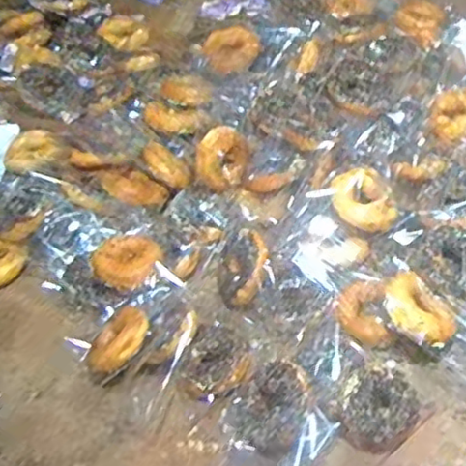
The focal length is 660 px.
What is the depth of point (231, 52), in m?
1.056
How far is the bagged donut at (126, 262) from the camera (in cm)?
82.6
